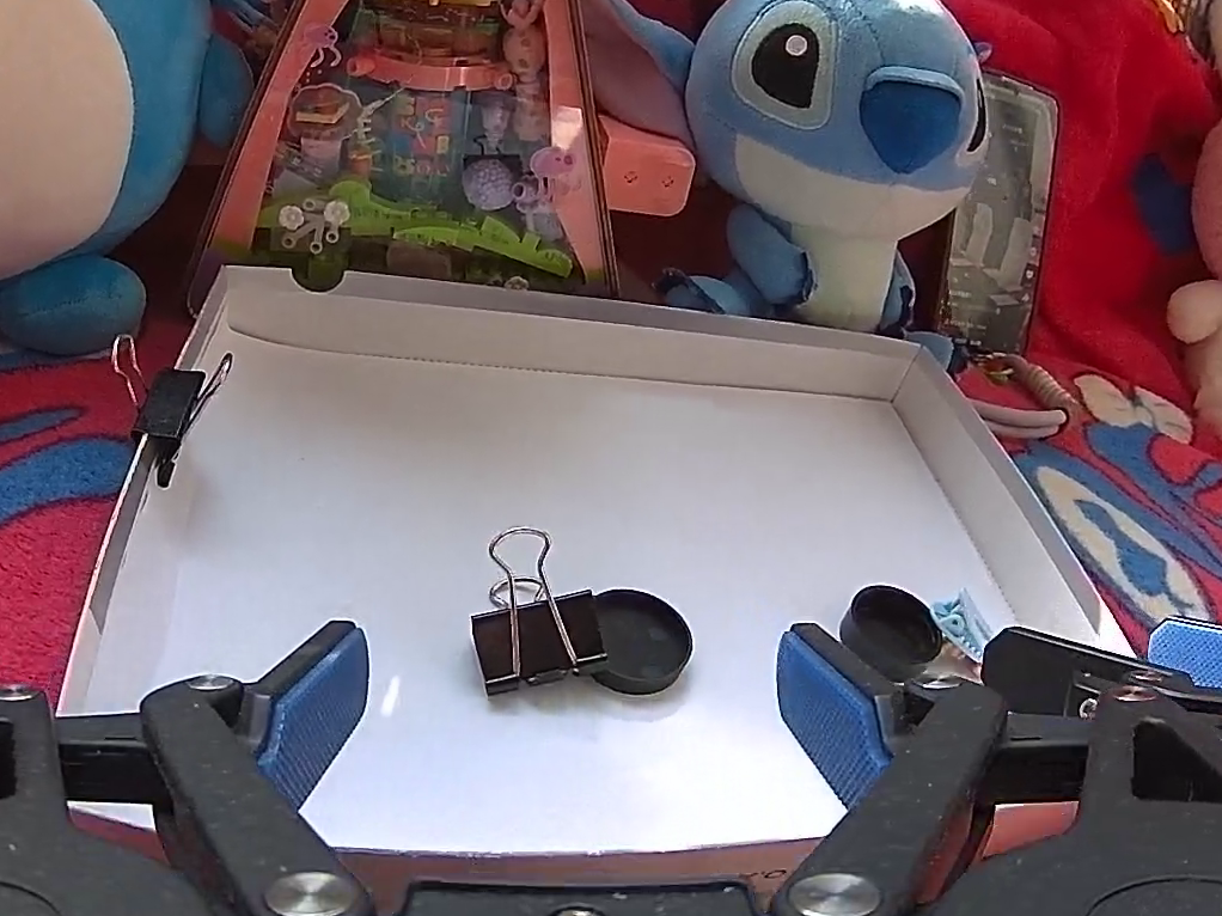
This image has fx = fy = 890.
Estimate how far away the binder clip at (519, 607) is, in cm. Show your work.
Real size ≈ 3.3 cm
Endpoints: (471, 618), (590, 592)
Apparent size = √((590 - 471)² + (618 - 592)²) = 122 px
Depth = focal length × real size / apparent size = 890 × 3.3 / 122 = 24.1 cm
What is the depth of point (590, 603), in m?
0.238
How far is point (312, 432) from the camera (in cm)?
29.9
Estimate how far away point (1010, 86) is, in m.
0.444
